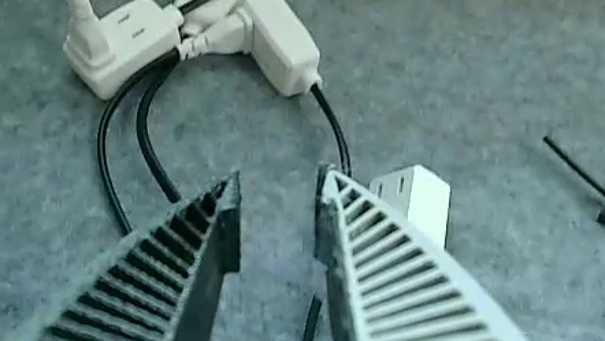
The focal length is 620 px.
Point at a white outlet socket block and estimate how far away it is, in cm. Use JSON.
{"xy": [108, 48], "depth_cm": 27.6}
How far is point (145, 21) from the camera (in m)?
0.291
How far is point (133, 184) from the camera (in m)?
0.267
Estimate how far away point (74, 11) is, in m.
0.258
